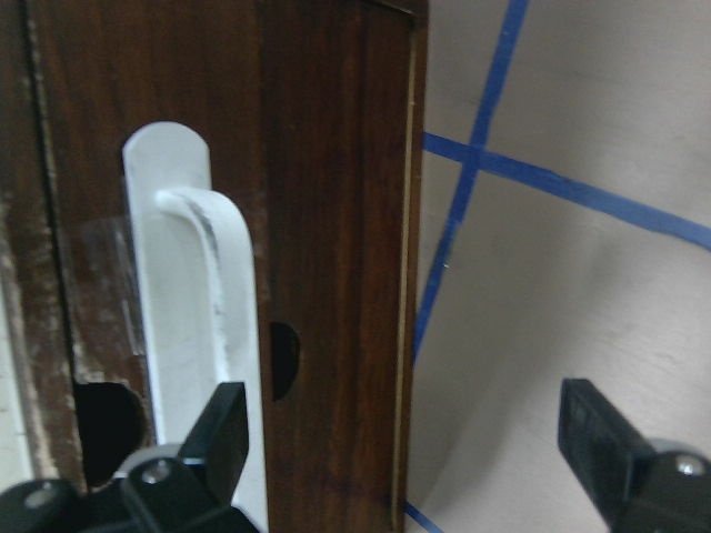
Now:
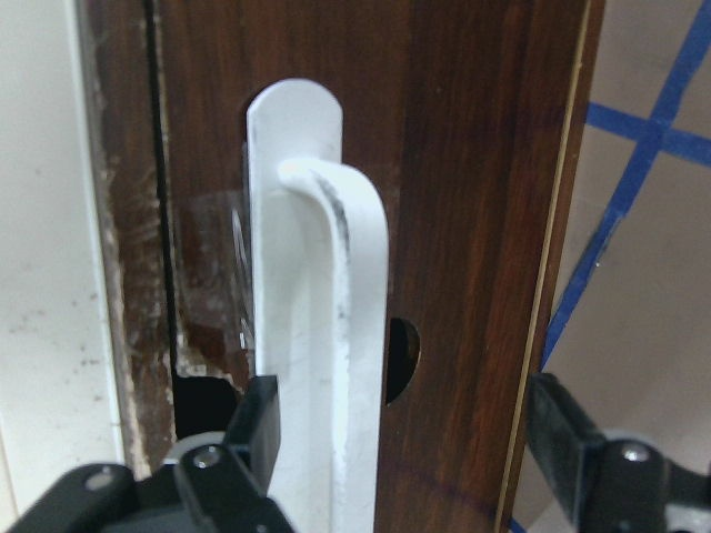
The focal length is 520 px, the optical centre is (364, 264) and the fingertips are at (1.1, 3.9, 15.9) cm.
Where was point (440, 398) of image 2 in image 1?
[325, 392]
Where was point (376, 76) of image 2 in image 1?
[235, 116]
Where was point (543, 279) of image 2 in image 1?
[406, 281]
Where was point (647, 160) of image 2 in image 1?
[471, 177]
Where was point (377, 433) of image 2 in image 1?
[262, 425]
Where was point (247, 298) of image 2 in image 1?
[136, 309]
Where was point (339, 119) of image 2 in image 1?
[206, 153]
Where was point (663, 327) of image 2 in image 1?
[499, 312]
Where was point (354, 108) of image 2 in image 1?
[219, 144]
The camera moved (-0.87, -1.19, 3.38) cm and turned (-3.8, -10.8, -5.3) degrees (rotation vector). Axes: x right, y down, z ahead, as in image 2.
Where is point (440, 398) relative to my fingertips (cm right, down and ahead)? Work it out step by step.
Match in image 1: (325, 392)
Lens distortion: small
Without the rotation = (325, 392) rotated by (3.8, 10.8, 5.3) degrees = (413, 357)
Disparity in y = 357 - 398 = -41 px
Pixels from centre = 357 - 264 = 93 px
Depth = (focal length * move down - pixels from centre * move ahead) / disparity = (520 * (-1.19) - 93 * 3.38) / (-41) = (-618.8 - 314.34) / (-41) = -933.14 / (-41) = 22.8 cm
Right of the camera = (x - centre x) * depth / focal length = (440 - 364) * 22.8 / 520 = 3.3 cm
Down from the camera = (y - centre y) * depth / focal length = (398 - 264) * 22.8 / 520 = 5.9 cm
Offset = (right, down, depth) - fingertips = (3.3, 5.9, 22.8) - (1.1, 3.9, 15.9) = (2.2, 2.0, 6.9) cm
Between the fingers? no
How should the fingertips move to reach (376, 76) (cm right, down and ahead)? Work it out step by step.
Match in image 1: (235, 116)
Lens distortion: small
Without the rotation = (235, 116) rotated by (3.8, 10.8, 5.3) degrees = (349, 75)
Disparity in x = 349 - 376 = -27 px
Pixels from centre = 349 - 364 = -15 px
Depth = (focal length * move right - pixels from centre * move ahead) / disparity = (520 * (-0.87) - (-15) * 3.38) / (-27) = (-452.4 - (-50.7)) / (-27) = -401.7 / (-27) = 14.9 cm
Right of the camera = (x - centre x) * depth / focal length = (376 - 364) * 14.9 / 520 = 0.3 cm
Down from the camera = (y - centre y) * depth / focal length = (76 - 264) * 14.9 / 520 = -5.4 cm
Offset = (right, down, depth) - fingertips = (0.3, -5.4, 14.9) - (1.1, 3.9, 15.9) = (-0.8, -9.3, -1.0) cm
Between the fingers? no
